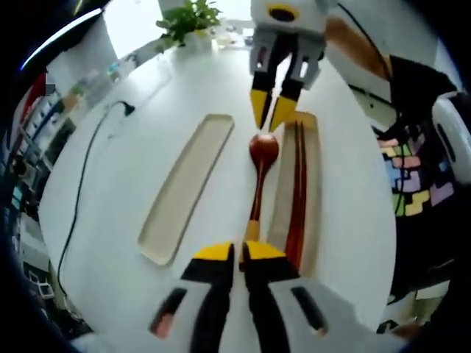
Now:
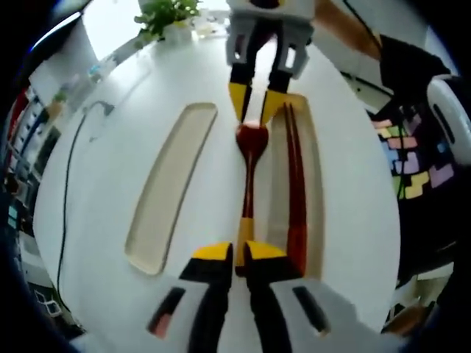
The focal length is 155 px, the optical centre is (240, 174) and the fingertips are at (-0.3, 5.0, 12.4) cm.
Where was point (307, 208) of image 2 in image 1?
[306, 215]
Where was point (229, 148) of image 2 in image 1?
[243, 160]
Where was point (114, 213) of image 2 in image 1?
[129, 208]
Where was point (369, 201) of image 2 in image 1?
[366, 213]
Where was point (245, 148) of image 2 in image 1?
[257, 159]
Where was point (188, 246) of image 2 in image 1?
[198, 242]
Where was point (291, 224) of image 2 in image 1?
[290, 228]
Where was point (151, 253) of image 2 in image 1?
[164, 246]
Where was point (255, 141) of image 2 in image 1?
[267, 154]
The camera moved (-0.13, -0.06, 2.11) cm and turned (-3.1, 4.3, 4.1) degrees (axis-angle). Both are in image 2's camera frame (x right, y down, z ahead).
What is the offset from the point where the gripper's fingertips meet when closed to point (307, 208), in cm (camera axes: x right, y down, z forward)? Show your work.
In image 1: (306, 215)
Lens distortion: too large to triangulate
Depth ≈ 14.2 cm
Right of the camera ≈ 6.7 cm
Down from the camera ≈ 3.4 cm
Offset = (right, down, depth) - fingertips = (6.7, 3.4, 14.2) - (-0.3, 5.0, 12.4) = (7.0, -1.6, 1.8) cm
If I closed now, would that point be between the fingertips? no
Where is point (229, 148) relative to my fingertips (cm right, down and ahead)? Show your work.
In image 1: (243, 160)
Lens distortion: small
Without the rotation = (243, 160) rotated by (3.1, -4.3, -4.1) degrees = (230, 152)
Disparity in y = 152 - 148 = 4 px, too small to triangulate
Depth ≈ 18.2 cm
Right of the camera ≈ -1.2 cm
Down from the camera ≈ -3.2 cm
Offset = (right, down, depth) - fingertips = (-1.2, -3.2, 18.2) - (-0.3, 5.0, 12.4) = (-0.9, -8.2, 5.8) cm
If I closed now, would that point be between the fingertips? no
